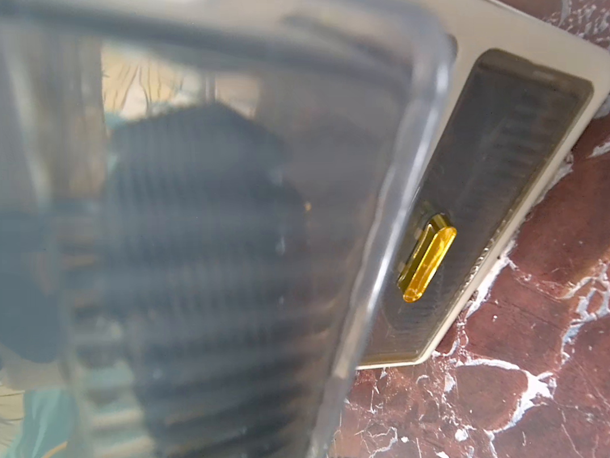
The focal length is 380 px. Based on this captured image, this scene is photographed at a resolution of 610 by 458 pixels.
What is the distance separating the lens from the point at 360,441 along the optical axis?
377mm

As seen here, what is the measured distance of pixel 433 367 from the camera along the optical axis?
0.899 feet

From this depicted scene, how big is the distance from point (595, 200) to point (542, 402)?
0.326ft

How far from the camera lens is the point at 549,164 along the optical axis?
0.18 metres

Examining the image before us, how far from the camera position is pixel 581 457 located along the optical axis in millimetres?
163

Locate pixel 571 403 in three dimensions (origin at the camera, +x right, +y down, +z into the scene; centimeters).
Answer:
(13.1, 7.9, 17.0)

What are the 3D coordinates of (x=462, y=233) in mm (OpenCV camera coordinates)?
(87, 2, 202)

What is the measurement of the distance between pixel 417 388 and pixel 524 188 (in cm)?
17.0

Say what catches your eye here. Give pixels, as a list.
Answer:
- mouse [210,279]

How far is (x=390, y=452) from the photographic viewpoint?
0.32 meters

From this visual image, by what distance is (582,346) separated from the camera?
0.17 meters

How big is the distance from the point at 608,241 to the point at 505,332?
7.5cm

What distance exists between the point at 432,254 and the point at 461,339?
0.09 m

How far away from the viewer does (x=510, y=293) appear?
0.21 m

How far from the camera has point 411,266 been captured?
0.20 metres
